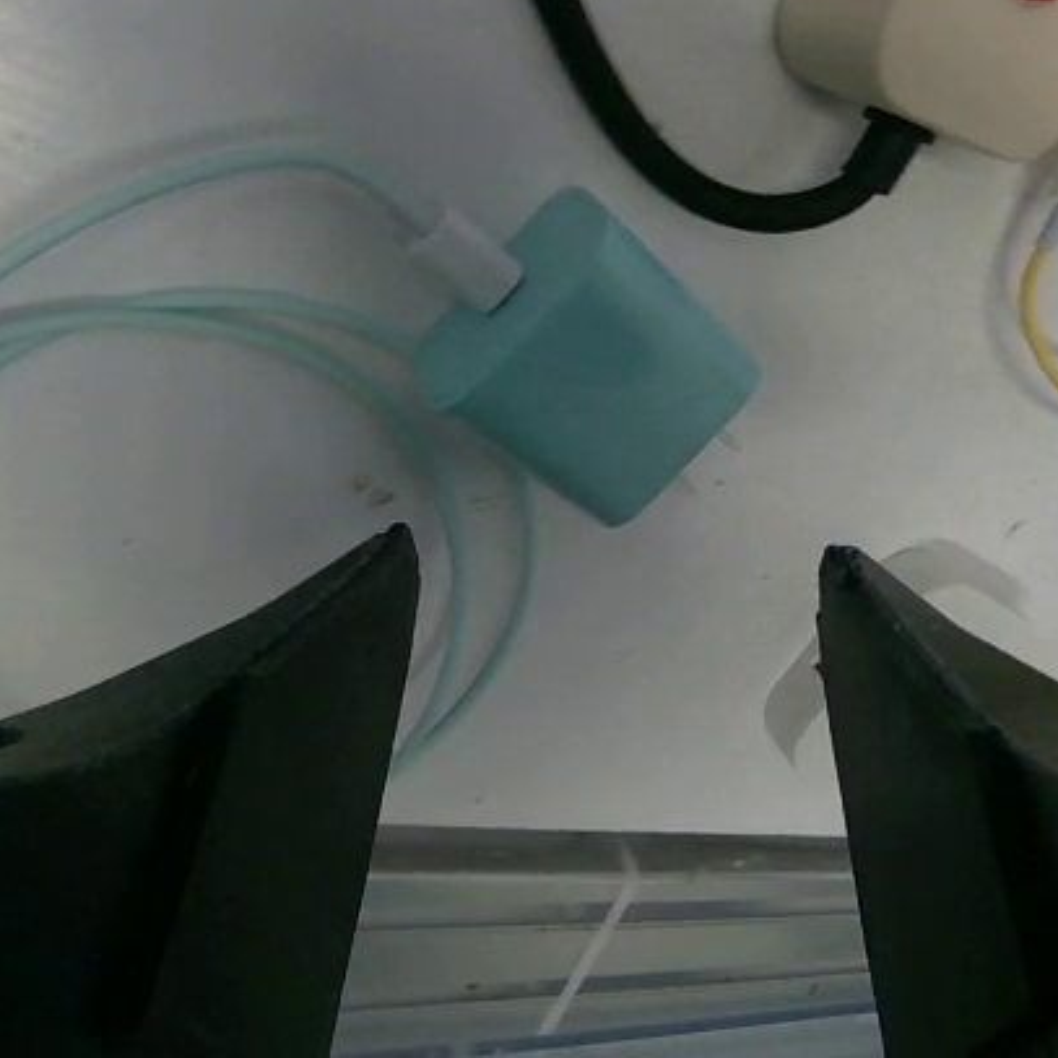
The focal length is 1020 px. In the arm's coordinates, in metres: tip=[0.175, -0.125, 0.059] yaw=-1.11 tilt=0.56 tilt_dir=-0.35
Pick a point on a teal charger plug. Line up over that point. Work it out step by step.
Teal charger plug: pixel (601, 375)
Spot straight below the gripper: (560, 476)
Gap right in the picture ≈ 0.008 m
Gap up in the picture ≈ 0.017 m
Picture right, in the arm's axes = (cos(yaw), sin(yaw)) = (cos(-1.11), sin(-1.11)) = (0.445, -0.896)
Picture up, in the arm's axes = (-sin(yaw), cos(yaw)) = (0.896, 0.445)
Move = gap right × picture right + gap up × picture up = 0.008 × (0.445, -0.896) + 0.017 × (0.896, 0.445) = (0.019, 0.000) m
Goal = tip + move = (0.175, -0.125) + (0.019, 0.000) = (0.194, -0.125) m
Distance to move = √(0.019² + 0.000²) = 0.019 m
Lined up before the move (within 0.02 m)? 0.019 < 0.02, so yes
